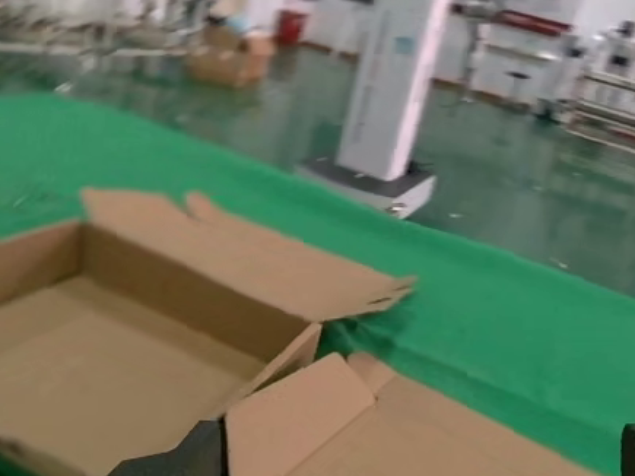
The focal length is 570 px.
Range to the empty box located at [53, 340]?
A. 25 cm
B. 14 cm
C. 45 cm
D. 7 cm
C.
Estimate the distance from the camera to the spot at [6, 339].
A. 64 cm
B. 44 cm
B.
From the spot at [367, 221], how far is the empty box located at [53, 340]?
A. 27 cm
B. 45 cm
B.
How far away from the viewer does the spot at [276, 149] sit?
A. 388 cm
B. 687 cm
A.
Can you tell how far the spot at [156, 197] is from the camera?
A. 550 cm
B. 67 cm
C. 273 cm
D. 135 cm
B.
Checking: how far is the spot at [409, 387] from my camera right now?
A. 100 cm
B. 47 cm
B.
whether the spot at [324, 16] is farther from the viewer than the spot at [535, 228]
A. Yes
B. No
A.
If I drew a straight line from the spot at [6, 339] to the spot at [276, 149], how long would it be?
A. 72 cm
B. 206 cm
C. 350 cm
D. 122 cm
C.
